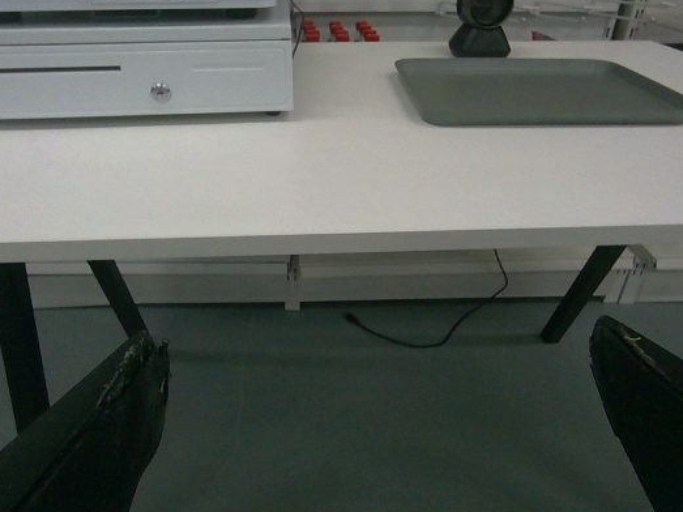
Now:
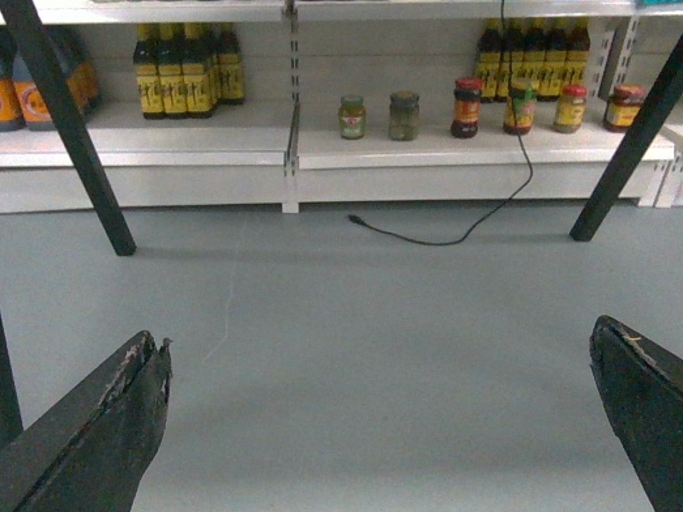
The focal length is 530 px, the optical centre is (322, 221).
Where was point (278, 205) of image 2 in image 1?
[282, 304]
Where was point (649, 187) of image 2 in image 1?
[613, 287]
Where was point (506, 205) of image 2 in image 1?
[486, 304]
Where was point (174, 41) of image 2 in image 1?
hidden
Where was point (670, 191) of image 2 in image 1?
[632, 290]
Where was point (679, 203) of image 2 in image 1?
[640, 300]
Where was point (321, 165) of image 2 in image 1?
[320, 271]
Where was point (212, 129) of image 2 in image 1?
hidden
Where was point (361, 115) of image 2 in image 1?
hidden
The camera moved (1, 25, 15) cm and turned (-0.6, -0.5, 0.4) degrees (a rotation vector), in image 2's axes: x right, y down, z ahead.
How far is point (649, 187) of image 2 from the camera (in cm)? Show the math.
Match in image 1: (613, 287)
Lens distortion: small
Corrected for the turn = (613, 287) rotated by (0.6, 0.5, -0.4) degrees = (619, 280)
Parallax in y = 280 - 187 = 93 px
Pixels from centre = 280 - 221 = 59 px
Depth = (focal length * move down - pixels from centre * move ahead) / parallax = (530 * 25 - 59 * 15) / 93 = (13250 - 885) / 93 = 12365 / 93 = 133.0 cm
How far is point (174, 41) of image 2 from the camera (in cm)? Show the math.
Match in image 1: hidden, so can't triangulate
Depth: about 133.2 cm
